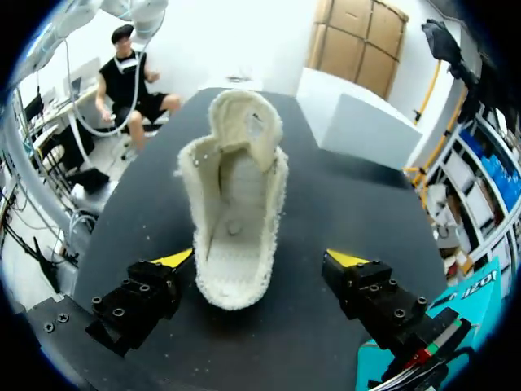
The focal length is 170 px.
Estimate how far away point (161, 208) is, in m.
0.207
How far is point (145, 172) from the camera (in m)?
0.246
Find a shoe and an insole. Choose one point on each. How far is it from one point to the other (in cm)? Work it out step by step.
Shoe: at (232, 169), depth: about 26.7 cm
Insole: at (234, 254), depth: about 17.8 cm
Gap in the image plane: about 10.6 cm
Depth gap = 26.7 - 17.8 = 8.9 cm
Total distance = sqrt(gap in the image plane^2 + depth gap^2) = sqrt(10.6^2 + 8.9^2) = 13.8 cm
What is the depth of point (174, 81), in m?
1.196
